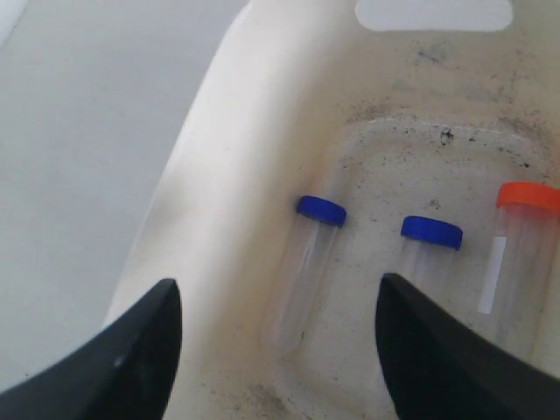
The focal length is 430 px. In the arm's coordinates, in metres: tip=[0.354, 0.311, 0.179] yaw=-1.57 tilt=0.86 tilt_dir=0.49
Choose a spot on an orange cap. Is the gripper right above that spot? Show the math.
Orange cap: pixel (535, 194)
Where the gripper would land: (405, 338)
Error right in the picture ≈ 0.080 m
Error up in the picture ≈ 0.072 m
Picture right, in the arm's axes = (cos(yaw), sin(yaw)) = (cos(-1.57), sin(-1.57)) = (0.001, -1.000)
Picture up, in the arm's axes = (-sin(yaw), cos(yaw)) = (1.000, 0.001)
Move = error right × picture right + error up × picture up = 0.080 × (0.001, -1.000) + 0.072 × (1.000, 0.001) = (0.072, -0.080) m
New position = tip + move = (0.354, 0.311) + (0.072, -0.080) = (0.426, 0.231) m
Distance to move = √(0.072² + (-0.080)²) = 0.108 m
Lined up (within 0.02 m)? 0.108 ≥ 0.02, so no
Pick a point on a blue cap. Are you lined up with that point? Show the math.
Blue cap: pixel (418, 227)
Where the gripper would land: (405, 338)
Error right in the picture ≈ 0.018 m
Error up in the picture ≈ 0.060 m
Picture right, in the arm's axes = (cos(yaw), sin(yaw)) = (cos(-1.57), sin(-1.57)) = (0.001, -1.000)
Picture up, in the arm's axes = (-sin(yaw), cos(yaw)) = (1.000, 0.001)
Move = error right × picture right + error up × picture up = 0.018 × (0.001, -1.000) + 0.060 × (1.000, 0.001) = (0.060, -0.018) m
New position = tip + move = (0.354, 0.311) + (0.060, -0.018) = (0.414, 0.293) m
Distance to move = √(0.060² + (-0.018)²) = 0.063 m
Lined up (within 0.02 m)? 0.063 ≥ 0.02, so no
